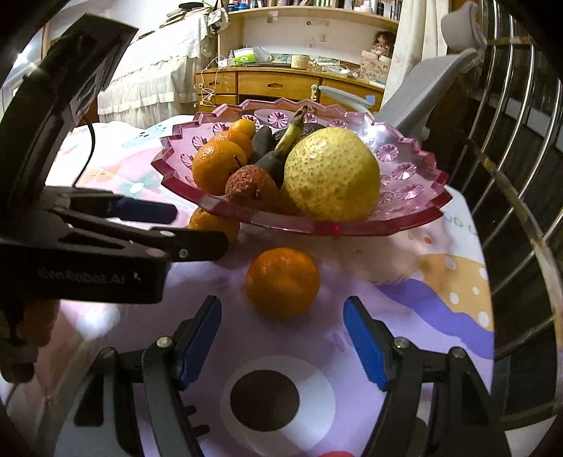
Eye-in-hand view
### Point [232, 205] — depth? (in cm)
10.3 centimetres

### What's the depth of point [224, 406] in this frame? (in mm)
95 millimetres

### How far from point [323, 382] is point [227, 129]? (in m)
0.275 metres

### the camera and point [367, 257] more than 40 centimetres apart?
nope

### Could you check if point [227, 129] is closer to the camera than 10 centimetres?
nope

